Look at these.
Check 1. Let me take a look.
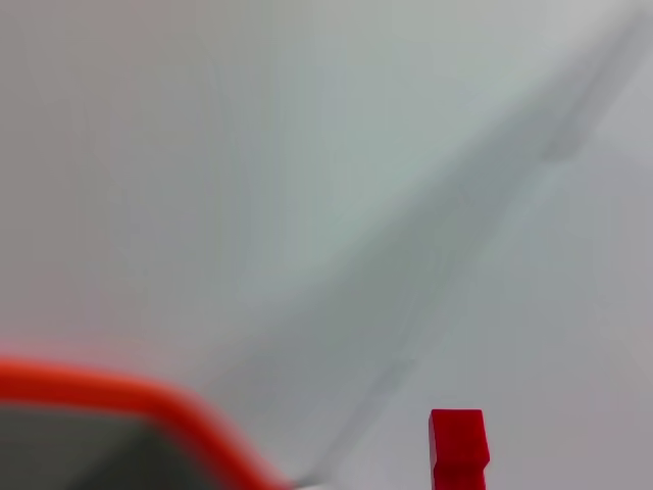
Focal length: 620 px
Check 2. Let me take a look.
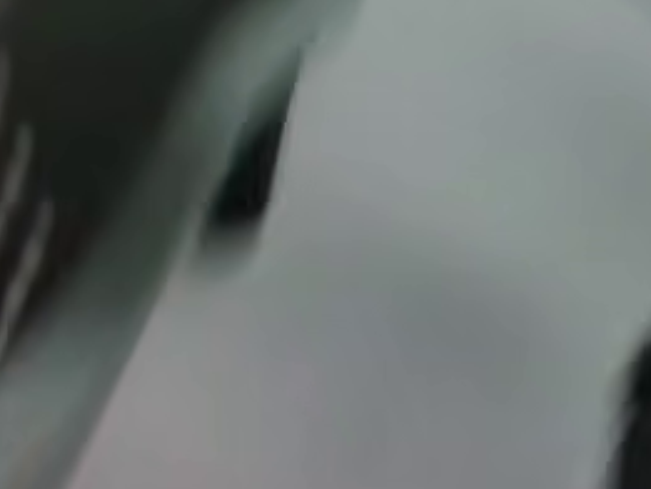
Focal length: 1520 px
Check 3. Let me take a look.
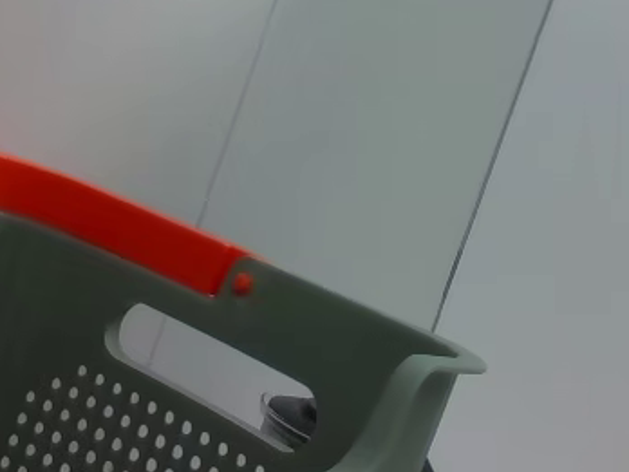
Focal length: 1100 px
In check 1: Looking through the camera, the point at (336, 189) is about 53 cm away.
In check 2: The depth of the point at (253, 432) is 49 cm.
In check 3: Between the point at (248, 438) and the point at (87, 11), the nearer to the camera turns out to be the point at (248, 438).
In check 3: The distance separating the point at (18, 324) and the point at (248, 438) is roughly 12 cm.
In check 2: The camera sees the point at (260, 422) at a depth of 49 cm.
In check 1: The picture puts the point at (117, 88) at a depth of 31 cm.
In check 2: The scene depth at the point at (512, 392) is 56 cm.
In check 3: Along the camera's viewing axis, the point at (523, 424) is 93 cm out.
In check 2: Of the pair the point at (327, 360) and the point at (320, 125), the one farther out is the point at (320, 125).
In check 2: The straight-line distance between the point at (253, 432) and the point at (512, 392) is 12 cm.
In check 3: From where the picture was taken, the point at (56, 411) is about 48 cm away.
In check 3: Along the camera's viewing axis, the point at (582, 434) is 91 cm out.
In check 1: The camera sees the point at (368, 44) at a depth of 45 cm.
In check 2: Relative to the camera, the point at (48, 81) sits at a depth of 32 cm.
